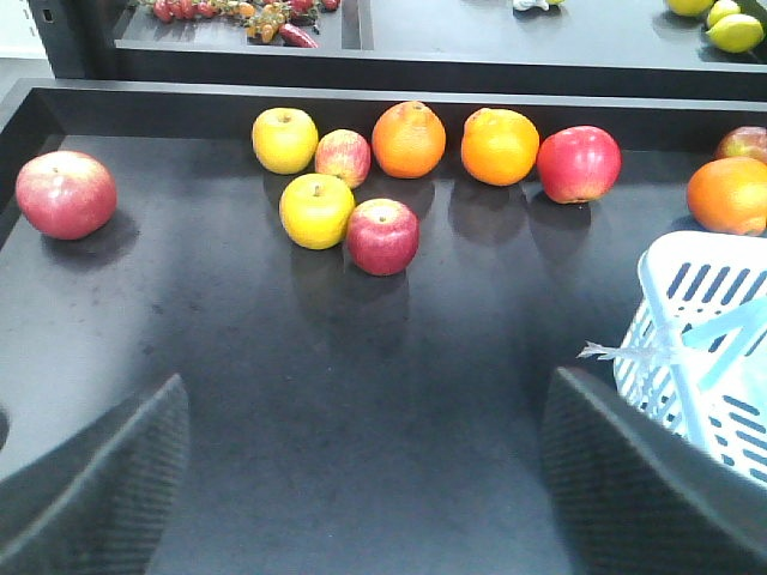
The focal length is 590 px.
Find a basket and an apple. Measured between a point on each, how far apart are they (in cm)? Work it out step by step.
Basket: at (688, 290), depth ≈ 55.1 cm
Apple: at (65, 188), depth ≈ 59.4 cm
Gap in the image plane ≈ 60.4 cm
Depth gap = 59.4 − 55.1 = 4.3 cm
Straight-line distance = √(gap in the image plane² + depth gap²) = √(60.4² + 4.3²) = 60.6 cm
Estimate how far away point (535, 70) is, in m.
0.84
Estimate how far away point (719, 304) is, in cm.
54.7
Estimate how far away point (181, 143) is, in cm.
77.8
